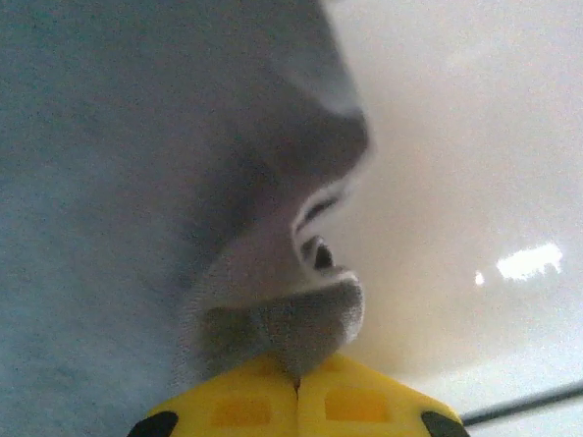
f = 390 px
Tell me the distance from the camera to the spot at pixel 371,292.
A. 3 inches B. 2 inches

A

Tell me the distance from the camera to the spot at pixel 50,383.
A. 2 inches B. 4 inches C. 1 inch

B

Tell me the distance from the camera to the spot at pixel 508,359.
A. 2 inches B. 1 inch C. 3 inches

C

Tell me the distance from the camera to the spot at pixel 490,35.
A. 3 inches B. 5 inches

A

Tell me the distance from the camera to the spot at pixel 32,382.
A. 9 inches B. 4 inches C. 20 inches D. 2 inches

B

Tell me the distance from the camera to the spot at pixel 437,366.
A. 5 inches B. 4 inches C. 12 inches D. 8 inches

B

